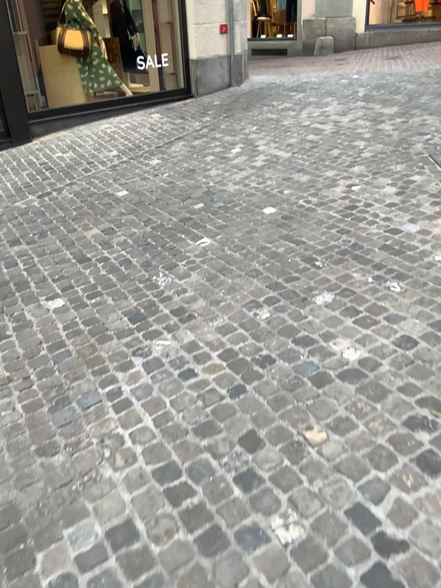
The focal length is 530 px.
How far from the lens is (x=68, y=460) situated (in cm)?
195

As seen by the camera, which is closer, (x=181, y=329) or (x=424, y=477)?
(x=424, y=477)

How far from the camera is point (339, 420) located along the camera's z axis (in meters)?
1.93

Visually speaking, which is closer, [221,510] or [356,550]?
[356,550]

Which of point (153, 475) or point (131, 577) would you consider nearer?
point (131, 577)

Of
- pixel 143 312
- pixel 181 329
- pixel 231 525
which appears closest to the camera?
pixel 231 525

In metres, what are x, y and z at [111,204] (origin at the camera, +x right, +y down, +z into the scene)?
(-0.90, -0.73, 4.34)

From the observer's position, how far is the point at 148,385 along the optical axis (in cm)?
227

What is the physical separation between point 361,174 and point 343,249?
132cm

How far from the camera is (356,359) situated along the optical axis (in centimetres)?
221

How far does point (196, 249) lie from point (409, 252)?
1.27 meters

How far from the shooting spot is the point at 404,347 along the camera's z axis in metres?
2.23

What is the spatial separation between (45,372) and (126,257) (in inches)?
45.7

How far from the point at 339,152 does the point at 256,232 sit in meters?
1.74

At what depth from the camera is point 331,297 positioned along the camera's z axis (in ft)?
8.71

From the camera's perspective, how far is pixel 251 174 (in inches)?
178

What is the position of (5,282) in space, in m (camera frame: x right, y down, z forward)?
(-1.35, -0.07, 3.33)

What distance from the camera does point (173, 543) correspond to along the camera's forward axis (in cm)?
160

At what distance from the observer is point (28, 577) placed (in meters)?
1.57

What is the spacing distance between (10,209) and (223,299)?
262 centimetres

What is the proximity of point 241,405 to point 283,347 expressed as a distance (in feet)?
1.29

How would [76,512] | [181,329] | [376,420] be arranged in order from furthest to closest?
1. [181,329]
2. [376,420]
3. [76,512]

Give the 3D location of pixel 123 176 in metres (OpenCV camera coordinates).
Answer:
(-0.91, -1.10, 4.95)
